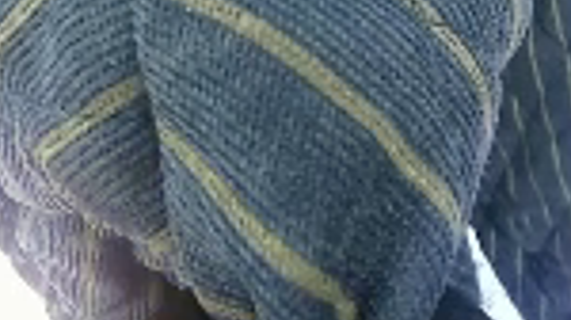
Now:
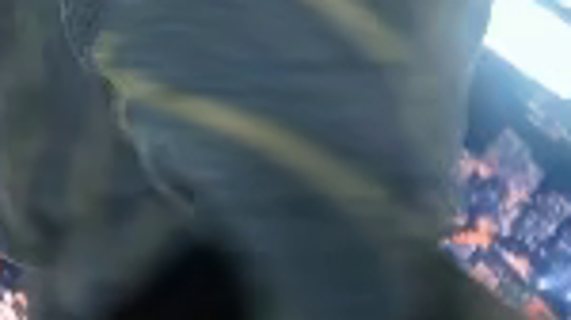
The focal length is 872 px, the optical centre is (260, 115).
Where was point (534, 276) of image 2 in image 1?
hidden
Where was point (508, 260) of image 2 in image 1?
hidden
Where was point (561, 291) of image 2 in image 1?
hidden
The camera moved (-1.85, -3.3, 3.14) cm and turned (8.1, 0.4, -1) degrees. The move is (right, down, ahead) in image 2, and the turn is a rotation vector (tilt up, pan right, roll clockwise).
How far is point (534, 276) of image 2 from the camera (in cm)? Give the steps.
In image 1: hidden, so can't triangulate
Depth by eye ≈ 63.9 cm
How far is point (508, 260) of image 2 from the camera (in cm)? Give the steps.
In image 1: hidden, so can't triangulate
Depth by eye ≈ 64.6 cm
